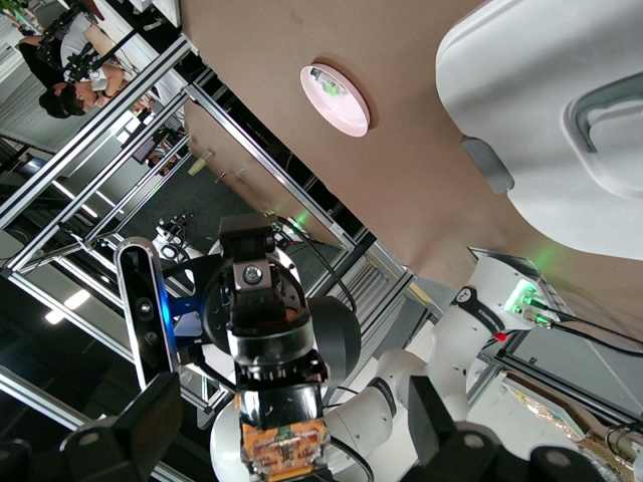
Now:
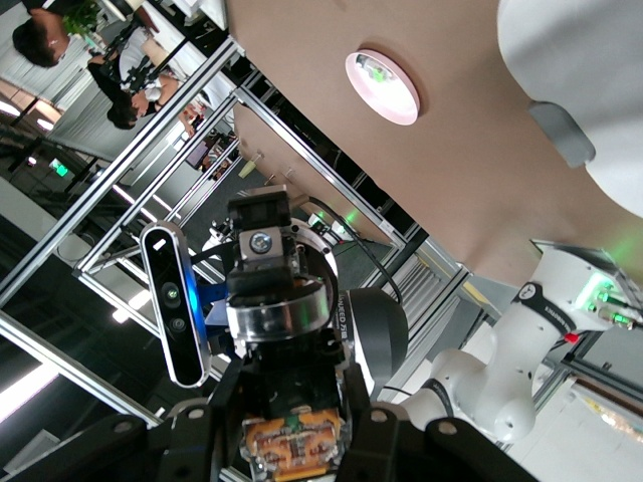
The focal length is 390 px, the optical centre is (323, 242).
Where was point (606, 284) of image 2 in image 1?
[530, 289]
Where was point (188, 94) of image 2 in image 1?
[137, 91]
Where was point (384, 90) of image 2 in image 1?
[336, 103]
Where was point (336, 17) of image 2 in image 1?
[292, 31]
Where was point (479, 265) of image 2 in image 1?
[423, 269]
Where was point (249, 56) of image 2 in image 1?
[203, 56]
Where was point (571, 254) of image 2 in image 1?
[501, 261]
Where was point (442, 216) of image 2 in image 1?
[389, 222]
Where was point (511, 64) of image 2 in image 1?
[447, 105]
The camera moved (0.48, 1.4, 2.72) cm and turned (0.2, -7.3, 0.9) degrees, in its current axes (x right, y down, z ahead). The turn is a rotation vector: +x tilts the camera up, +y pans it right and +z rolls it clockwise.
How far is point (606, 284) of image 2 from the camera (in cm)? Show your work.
In image 1: (530, 289)
Lens distortion: small
Without the rotation = (530, 289) rotated by (-0.2, 7.3, -0.9) degrees = (600, 290)
Parallax in x = 600 - 606 = -6 px, too small to triangulate
Depth by eye: about 73.5 cm
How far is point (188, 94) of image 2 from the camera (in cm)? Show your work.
In image 1: (137, 91)
Lens distortion: small
Without the rotation = (137, 91) rotated by (-0.2, 7.3, -0.9) degrees = (193, 103)
Parallax in y = 103 - 94 = 9 px, too small to triangulate
Depth by eye: about 126.4 cm
